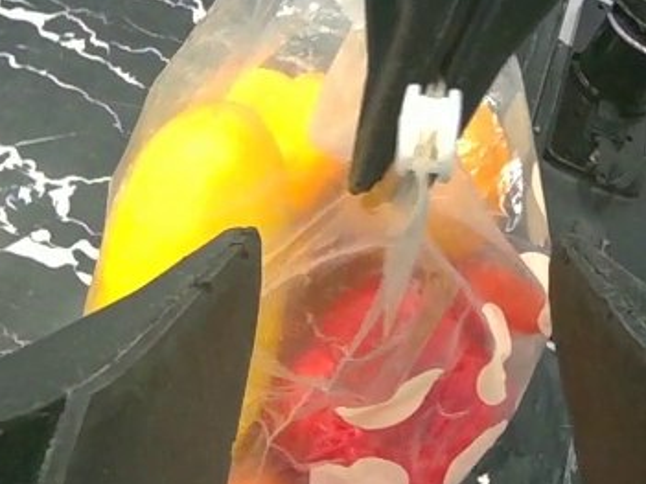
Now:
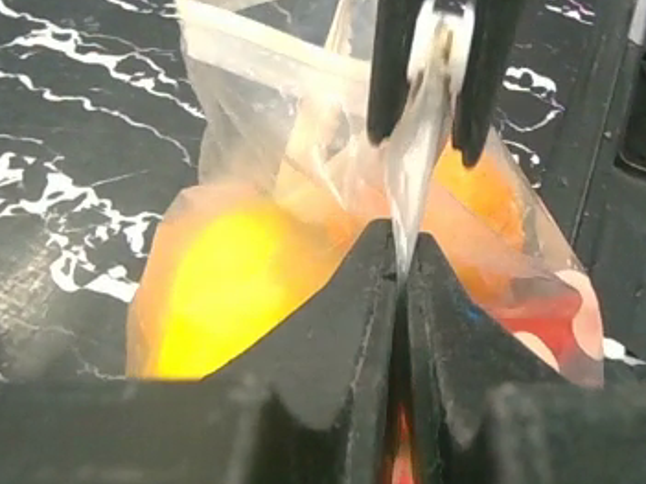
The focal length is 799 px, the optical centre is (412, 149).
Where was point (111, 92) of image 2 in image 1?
[38, 51]
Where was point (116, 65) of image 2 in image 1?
[45, 23]
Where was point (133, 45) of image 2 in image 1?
[63, 4]
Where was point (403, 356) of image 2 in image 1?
on the gripper
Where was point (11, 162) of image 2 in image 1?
out of view
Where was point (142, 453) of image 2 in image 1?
on the gripper
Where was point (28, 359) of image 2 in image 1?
out of view
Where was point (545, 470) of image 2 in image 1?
on the gripper
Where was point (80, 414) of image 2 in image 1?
on the gripper
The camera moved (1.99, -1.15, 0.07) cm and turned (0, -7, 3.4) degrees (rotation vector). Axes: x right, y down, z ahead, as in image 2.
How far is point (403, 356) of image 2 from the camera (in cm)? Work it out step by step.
Match in image 1: it moves with the camera, so can't triangulate
Depth by eye ≈ 9.8 cm
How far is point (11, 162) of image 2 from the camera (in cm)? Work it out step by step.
Match in image 1: out of view, so can't triangulate
Depth by eye ≈ 42.9 cm
